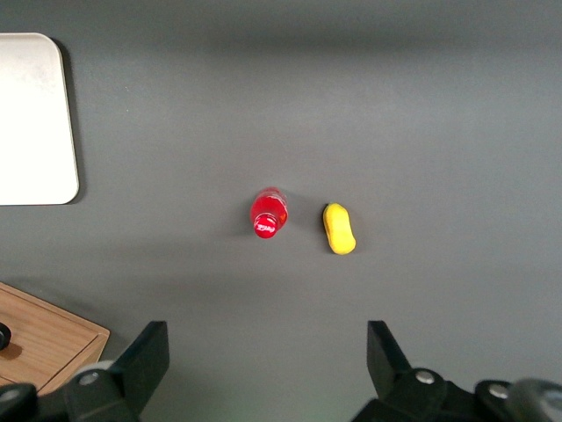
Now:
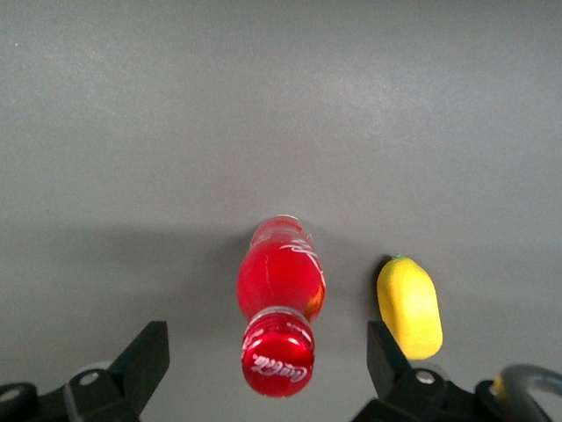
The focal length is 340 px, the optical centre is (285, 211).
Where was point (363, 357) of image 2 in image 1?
[321, 260]
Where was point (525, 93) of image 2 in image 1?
[392, 112]
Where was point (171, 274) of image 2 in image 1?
[215, 223]
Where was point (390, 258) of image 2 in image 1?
[328, 204]
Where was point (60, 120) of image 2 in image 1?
[151, 147]
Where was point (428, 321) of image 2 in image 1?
[345, 232]
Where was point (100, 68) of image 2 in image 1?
[170, 118]
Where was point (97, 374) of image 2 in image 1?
on the gripper
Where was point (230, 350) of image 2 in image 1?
[249, 261]
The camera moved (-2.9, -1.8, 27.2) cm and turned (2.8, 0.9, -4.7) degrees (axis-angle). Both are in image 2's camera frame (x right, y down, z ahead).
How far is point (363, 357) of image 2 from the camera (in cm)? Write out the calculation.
In image 1: (321, 260)
Lens distortion: small
Corrected for the turn = (321, 260) rotated by (-2.8, -0.9, 4.7) degrees = (311, 280)
Shift in y = 280 - 357 = -77 px
Pixels from centre = 280 - 211 = 69 px
Depth = (focal length · move down - pixels from centre · move ahead) / shift = (340 · (-1.8) - 69 · 27.2) / (-77) = (-612 - 1876.8) / (-77) = -2488.8 / (-77) = 32.3 cm
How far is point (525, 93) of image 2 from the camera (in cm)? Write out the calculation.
In image 1: (392, 112)
Lens distortion: small
Corrected for the turn = (392, 112) rotated by (-2.8, -0.9, 4.7) degrees = (392, 139)
Shift in x = 392 - 525 = -133 px
Pixels from centre = 392 - 285 = 107 px
Depth = (focal length · move right - pixels from centre · move ahead) / shift = (340 · (-2.9) - 107 · 27.2) / (-133) = (-986 - 2910.4) / (-133) = -3896.4 / (-133) = 29.3 cm
